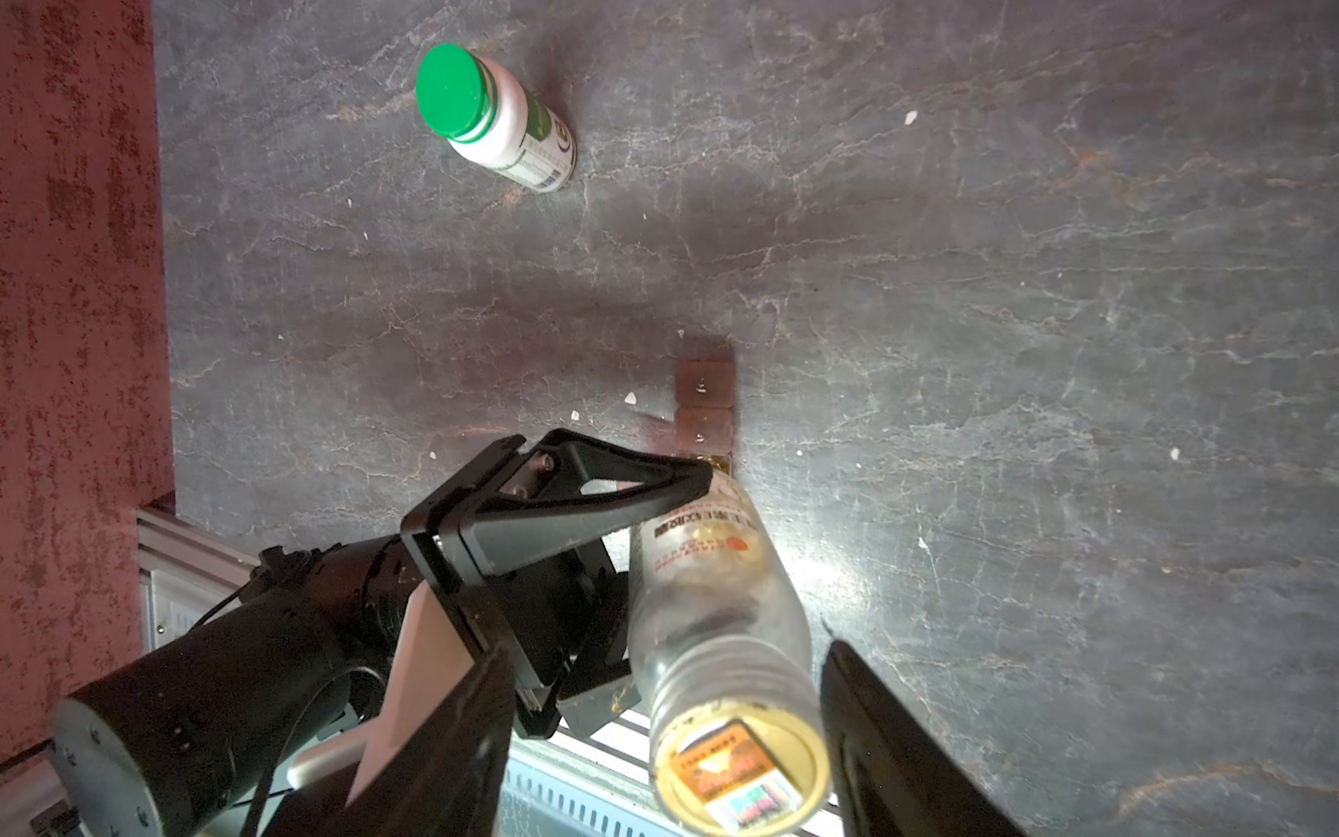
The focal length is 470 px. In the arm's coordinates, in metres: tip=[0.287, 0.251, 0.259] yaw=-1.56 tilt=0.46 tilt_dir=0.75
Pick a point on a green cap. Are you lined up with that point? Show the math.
Green cap: pixel (453, 102)
Where the gripper would land: (688, 609)
Offset right in the picture ≈ -0.154 m
Offset up in the picture ≈ 0.177 m
Picture right, in the arm's axes = (cos(yaw), sin(yaw)) = (cos(-1.56), sin(-1.56)) = (0.011, -1.000)
Picture up, in the arm's axes = (-sin(yaw), cos(yaw)) = (1.000, 0.011)
Move = offset right × picture right + offset up × picture up = -0.154 × (0.011, -1.000) + 0.177 × (1.000, 0.011) = (0.175, 0.156) m
Goal = tip + move = (0.287, 0.251) + (0.175, 0.156) = (0.462, 0.407) m
Length of the move = √(0.175² + 0.156²) = 0.234 m
Lined up (within 0.02 m)? 0.234 ≥ 0.02, so no
